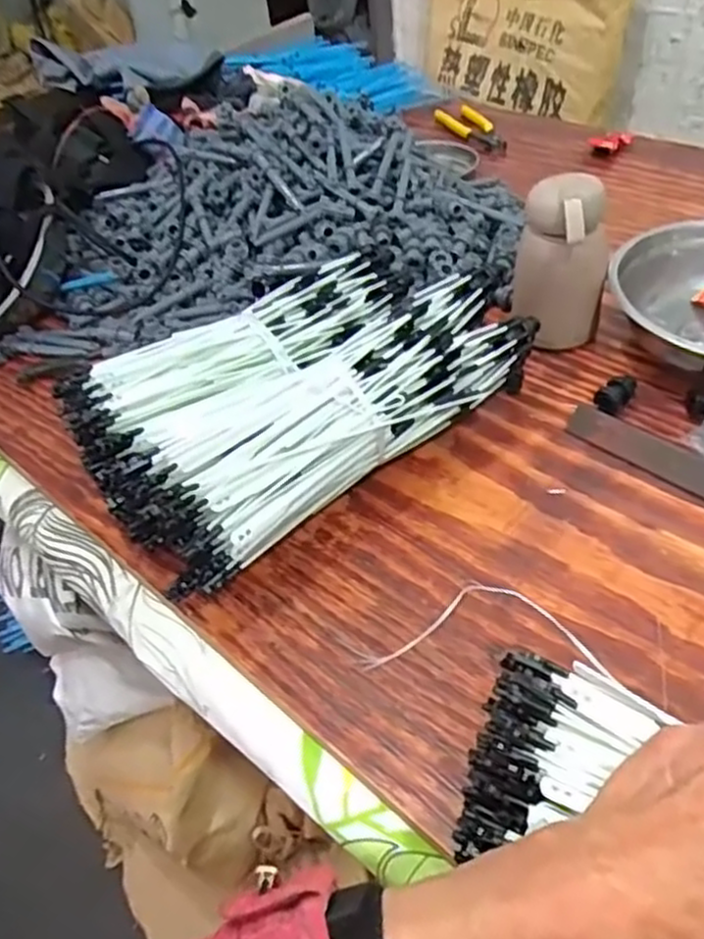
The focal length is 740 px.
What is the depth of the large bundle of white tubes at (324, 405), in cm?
58.7
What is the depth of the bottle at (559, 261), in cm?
65.2
